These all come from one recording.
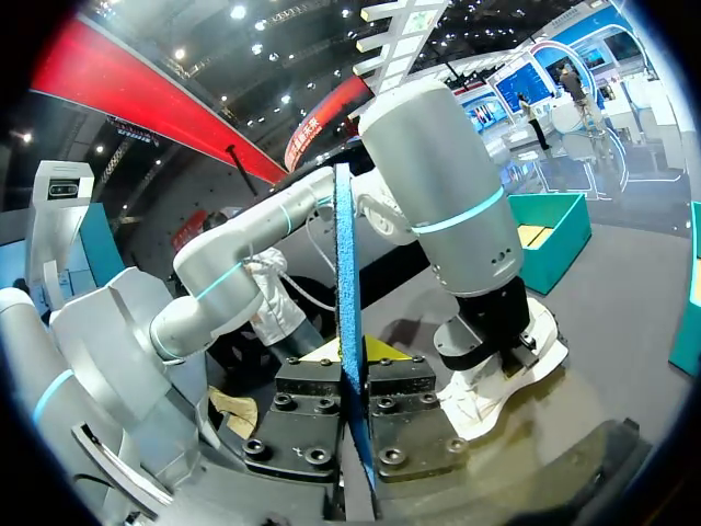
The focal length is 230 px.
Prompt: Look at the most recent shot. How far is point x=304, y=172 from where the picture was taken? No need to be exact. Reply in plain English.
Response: 2.6 m.

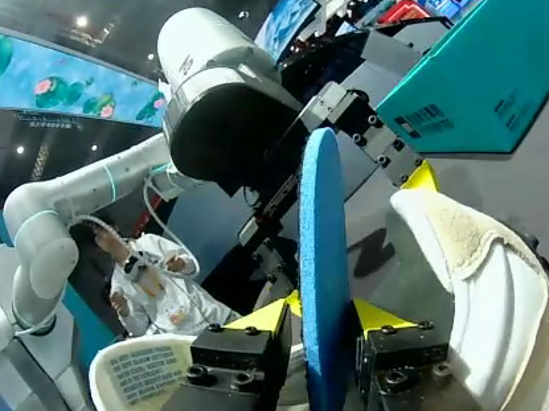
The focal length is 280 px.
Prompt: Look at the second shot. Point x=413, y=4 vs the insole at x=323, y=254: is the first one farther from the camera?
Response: yes

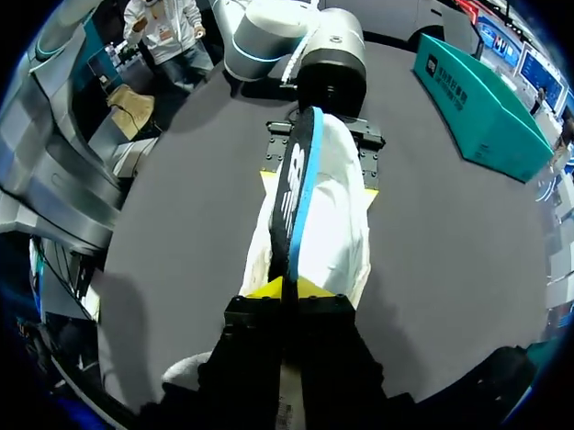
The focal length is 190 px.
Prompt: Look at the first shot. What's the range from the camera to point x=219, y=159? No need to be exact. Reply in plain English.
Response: Looks like 5.3 m.

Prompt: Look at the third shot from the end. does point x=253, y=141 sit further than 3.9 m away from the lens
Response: yes

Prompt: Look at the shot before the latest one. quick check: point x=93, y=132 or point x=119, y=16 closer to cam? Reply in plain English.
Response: Pretty sure it's point x=119, y=16.

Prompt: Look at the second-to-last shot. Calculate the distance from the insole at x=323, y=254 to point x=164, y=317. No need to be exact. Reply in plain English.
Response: Looks like 1.5 m.

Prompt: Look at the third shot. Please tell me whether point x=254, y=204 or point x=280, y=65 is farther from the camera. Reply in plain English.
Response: Point x=280, y=65, by depth.

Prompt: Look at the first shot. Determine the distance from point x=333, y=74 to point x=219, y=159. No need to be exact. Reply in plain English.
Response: approx 4.0 m

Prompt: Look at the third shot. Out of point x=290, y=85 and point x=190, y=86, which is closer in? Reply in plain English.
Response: That would be point x=290, y=85.

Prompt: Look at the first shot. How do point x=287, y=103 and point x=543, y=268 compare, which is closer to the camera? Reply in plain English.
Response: Point x=543, y=268 is nearer the lens.

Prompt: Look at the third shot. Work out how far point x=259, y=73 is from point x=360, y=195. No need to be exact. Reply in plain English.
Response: 0.3 m or so.

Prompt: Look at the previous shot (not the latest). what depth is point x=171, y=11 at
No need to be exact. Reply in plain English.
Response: Looks like 4.5 m.

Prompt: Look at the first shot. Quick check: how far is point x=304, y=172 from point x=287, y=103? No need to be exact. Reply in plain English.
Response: Looks like 4.5 m.

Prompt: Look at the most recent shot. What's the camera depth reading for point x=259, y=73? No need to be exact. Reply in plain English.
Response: I'd say 0.3 m.

